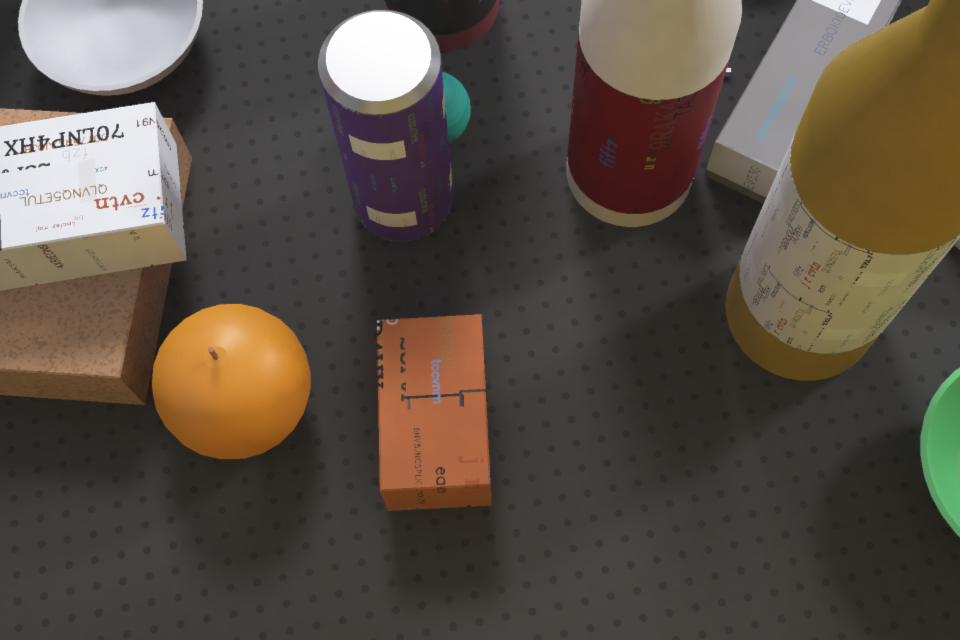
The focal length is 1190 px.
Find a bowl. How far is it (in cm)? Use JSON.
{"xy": [108, 41], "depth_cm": 67.0}
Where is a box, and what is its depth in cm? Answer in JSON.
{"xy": [432, 413], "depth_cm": 54.6}
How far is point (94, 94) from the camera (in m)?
0.662
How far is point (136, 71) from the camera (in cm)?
66.2
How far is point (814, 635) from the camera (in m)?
0.546
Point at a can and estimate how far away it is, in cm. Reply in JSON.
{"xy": [389, 121], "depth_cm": 50.9}
